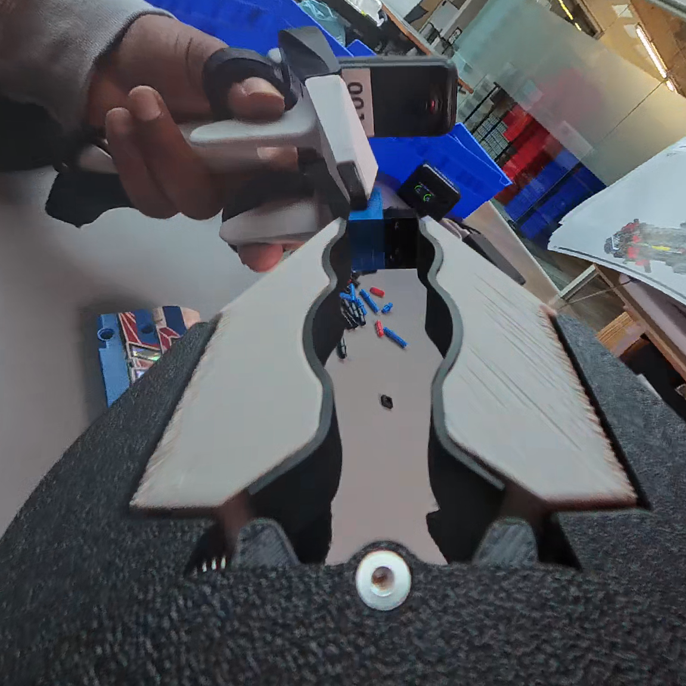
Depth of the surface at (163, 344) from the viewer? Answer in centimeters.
23.4 centimeters
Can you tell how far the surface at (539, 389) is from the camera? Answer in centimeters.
7.9 centimeters
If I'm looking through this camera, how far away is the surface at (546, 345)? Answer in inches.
3.4 inches
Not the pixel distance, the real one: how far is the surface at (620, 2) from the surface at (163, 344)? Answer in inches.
235.7 inches
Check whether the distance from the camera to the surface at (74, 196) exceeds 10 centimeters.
yes
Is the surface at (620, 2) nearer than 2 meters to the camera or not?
no
